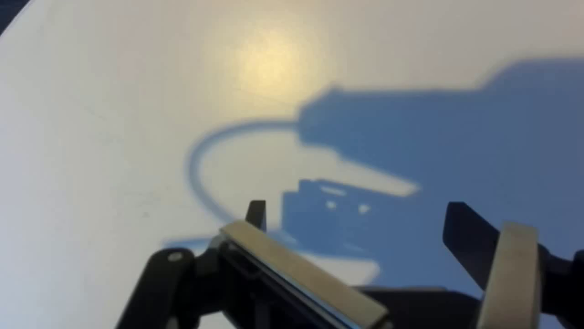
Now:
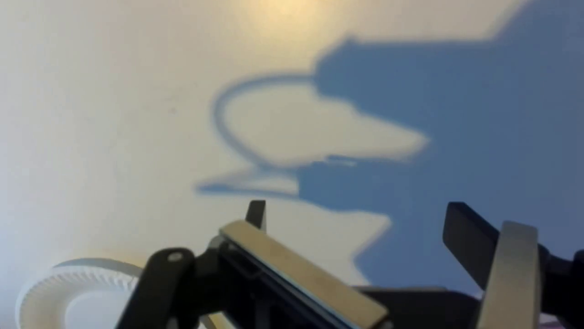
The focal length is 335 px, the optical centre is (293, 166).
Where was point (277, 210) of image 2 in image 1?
hidden
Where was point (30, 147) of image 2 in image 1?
out of view
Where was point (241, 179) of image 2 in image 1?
hidden
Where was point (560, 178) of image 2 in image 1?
hidden
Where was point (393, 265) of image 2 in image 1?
out of view
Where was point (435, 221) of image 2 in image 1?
hidden
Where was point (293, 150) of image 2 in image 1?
hidden
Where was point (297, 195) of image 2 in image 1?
hidden
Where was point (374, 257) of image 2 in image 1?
out of view
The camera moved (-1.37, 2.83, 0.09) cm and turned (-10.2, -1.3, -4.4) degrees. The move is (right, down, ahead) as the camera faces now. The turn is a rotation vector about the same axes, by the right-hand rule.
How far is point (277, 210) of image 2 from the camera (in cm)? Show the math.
Match in image 1: hidden, so can't triangulate
Depth by eye ≈ 27.5 cm
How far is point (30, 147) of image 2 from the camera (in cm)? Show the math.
Match in image 1: out of view, so can't triangulate
Depth by eye ≈ 29.4 cm
